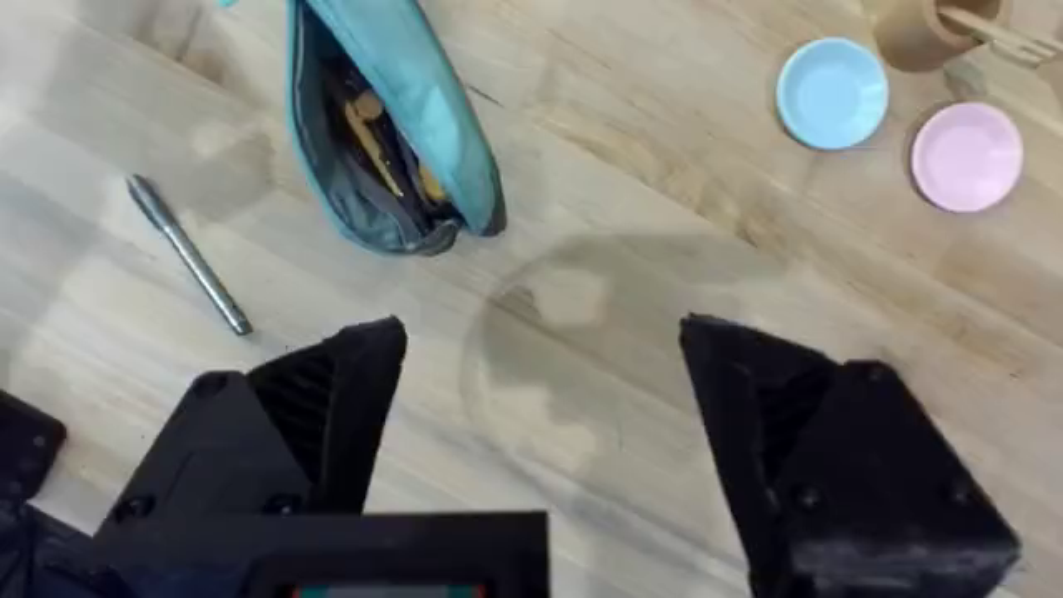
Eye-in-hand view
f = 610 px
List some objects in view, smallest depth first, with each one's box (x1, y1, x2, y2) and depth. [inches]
1. wooden cup: [874, 0, 1010, 71]; 16.2 in
2. teal pencil case: [287, 0, 507, 254]; 17.0 in
3. blue round plate: [776, 38, 889, 150]; 17.3 in
4. pink round plate: [912, 103, 1023, 213]; 17.5 in
5. silver pen: [126, 174, 252, 336]; 17.7 in

